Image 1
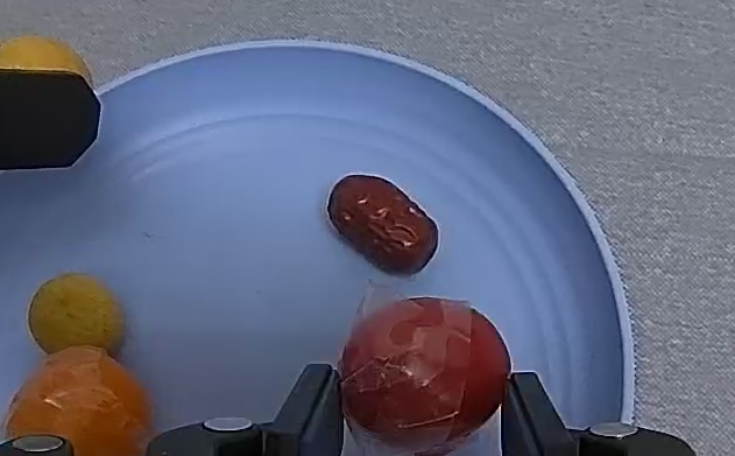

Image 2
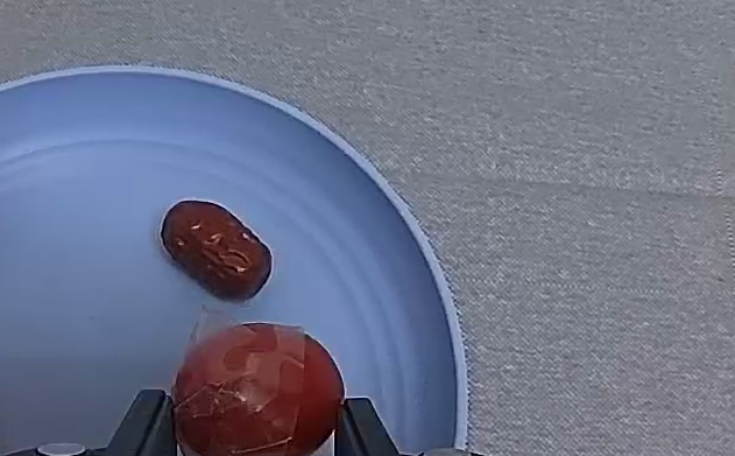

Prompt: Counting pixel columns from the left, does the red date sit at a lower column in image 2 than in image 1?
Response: Yes.

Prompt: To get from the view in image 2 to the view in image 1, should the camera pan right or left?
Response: Left.

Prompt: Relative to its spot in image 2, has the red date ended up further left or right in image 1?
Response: Right.

